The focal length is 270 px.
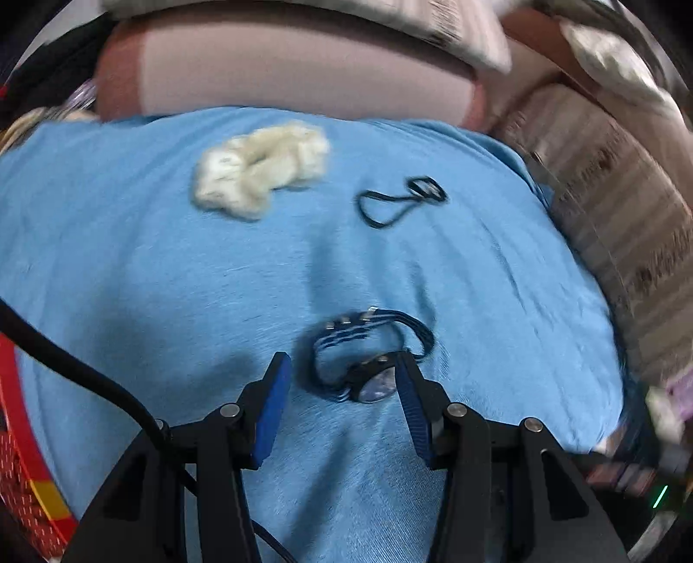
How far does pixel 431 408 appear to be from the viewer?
0.078m

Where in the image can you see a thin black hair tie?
(401,202)

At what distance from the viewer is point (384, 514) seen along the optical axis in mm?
117

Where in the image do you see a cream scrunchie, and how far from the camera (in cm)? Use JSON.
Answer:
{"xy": [260, 169], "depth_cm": 18.1}

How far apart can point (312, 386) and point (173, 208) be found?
0.559ft

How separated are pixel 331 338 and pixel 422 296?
0.083 meters

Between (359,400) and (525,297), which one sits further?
(525,297)

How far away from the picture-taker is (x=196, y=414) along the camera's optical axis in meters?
0.117

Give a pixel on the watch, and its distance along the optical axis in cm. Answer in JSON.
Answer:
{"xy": [368, 368], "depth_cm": 14.8}

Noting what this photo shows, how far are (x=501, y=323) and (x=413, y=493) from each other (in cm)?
16.9

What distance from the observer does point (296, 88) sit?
0.961 ft

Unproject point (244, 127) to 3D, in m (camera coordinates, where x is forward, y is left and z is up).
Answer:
(0.257, 0.120, 0.193)

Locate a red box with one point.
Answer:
(26, 468)

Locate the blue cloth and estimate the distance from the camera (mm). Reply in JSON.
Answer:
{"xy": [173, 282], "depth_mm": 147}

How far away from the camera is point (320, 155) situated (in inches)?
8.18

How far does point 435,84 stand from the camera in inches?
13.84

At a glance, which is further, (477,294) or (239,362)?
(477,294)

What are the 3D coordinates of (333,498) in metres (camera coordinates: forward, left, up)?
(0.116, 0.007, -0.117)

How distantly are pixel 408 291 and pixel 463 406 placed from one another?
0.132 meters

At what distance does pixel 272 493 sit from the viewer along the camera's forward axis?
10.9 cm

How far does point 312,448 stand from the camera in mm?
129

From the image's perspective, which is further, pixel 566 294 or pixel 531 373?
pixel 566 294
